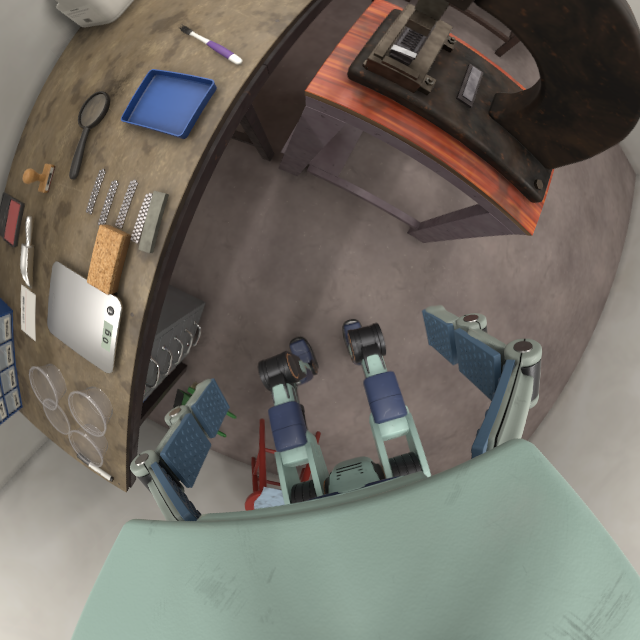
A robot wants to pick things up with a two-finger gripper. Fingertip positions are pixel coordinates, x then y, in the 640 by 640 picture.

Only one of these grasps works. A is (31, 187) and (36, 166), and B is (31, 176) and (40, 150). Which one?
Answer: A

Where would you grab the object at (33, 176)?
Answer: [[35, 165], [36, 187]]

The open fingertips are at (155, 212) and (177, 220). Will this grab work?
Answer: No

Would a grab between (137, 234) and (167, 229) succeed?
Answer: Yes

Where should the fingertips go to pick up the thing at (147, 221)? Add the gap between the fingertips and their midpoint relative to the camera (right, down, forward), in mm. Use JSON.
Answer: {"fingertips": [[143, 219], [165, 225]], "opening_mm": 47, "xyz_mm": [-270, -159, 372]}

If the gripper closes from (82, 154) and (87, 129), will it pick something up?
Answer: No

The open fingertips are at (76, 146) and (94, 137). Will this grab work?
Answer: Yes

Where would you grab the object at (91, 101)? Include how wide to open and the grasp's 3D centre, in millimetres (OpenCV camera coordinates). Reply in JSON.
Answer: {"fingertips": [[75, 146], [96, 132]], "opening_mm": 61, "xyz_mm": [-454, -349, 310]}

